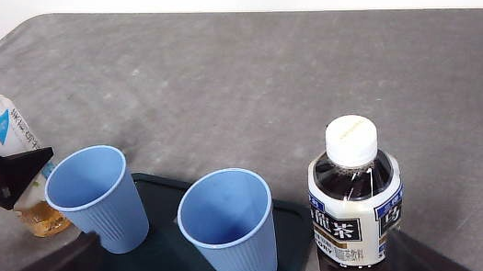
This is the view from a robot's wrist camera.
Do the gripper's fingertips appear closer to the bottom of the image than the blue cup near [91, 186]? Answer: Yes.
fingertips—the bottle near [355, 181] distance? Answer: About 15.3 cm.
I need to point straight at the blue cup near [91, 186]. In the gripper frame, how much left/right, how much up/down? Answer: 16.6 cm left, then 13.7 cm down.
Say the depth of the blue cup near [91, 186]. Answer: About 45.5 cm.
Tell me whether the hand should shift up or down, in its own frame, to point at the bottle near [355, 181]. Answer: Down.
